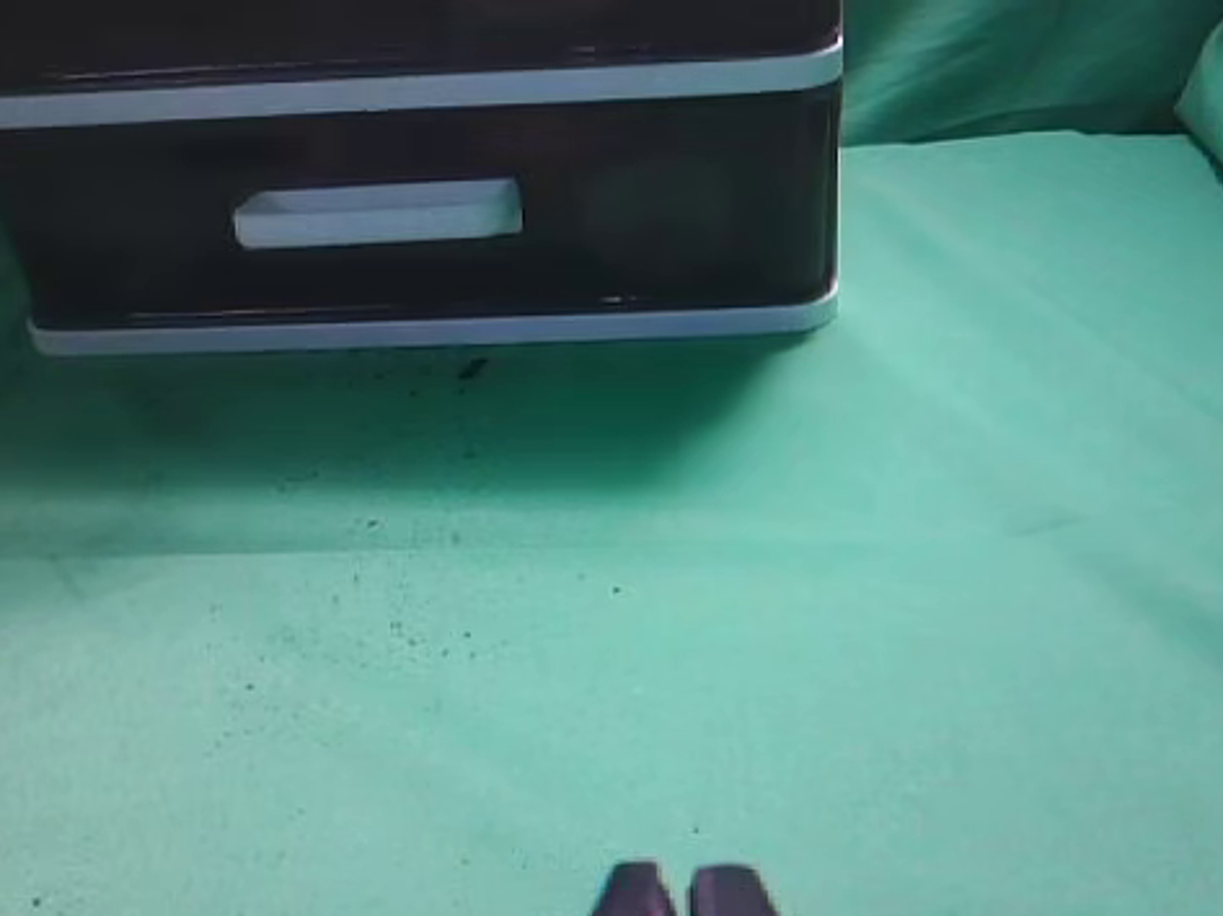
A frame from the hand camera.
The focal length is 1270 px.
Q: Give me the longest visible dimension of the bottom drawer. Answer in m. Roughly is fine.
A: About 0.32 m
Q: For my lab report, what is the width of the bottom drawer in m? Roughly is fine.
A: About 0.09 m
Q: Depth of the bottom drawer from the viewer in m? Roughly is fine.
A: About 0.45 m
